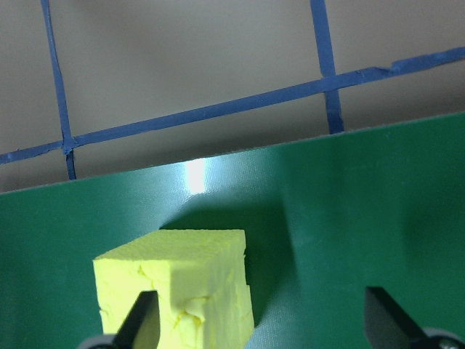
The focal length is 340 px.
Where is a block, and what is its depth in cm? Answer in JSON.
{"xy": [194, 268], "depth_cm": 15.2}
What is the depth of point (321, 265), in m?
0.19
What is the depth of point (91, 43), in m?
0.30
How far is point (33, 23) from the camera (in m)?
0.33
